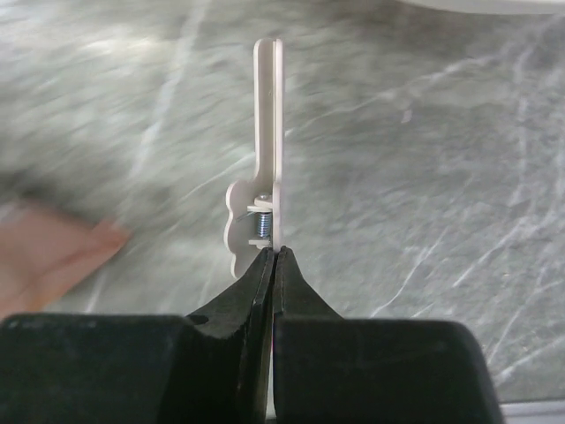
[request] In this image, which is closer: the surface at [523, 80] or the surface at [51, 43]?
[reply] Comparing the surface at [523, 80] and the surface at [51, 43], the smaller distance from the camera belongs to the surface at [51, 43].
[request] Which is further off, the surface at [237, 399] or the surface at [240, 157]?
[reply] Of the surface at [237, 399] and the surface at [240, 157], the more distant from the viewpoint is the surface at [240, 157].
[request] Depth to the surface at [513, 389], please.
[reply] The distance between the camera and the surface at [513, 389] comes out to 35.6 cm.
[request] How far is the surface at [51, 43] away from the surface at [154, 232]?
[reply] The real-world distance between the surface at [51, 43] and the surface at [154, 232] is approximately 13.3 cm.
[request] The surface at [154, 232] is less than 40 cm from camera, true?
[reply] Yes.
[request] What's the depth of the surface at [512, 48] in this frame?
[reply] The surface at [512, 48] appears at a camera distance of 24.3 cm.
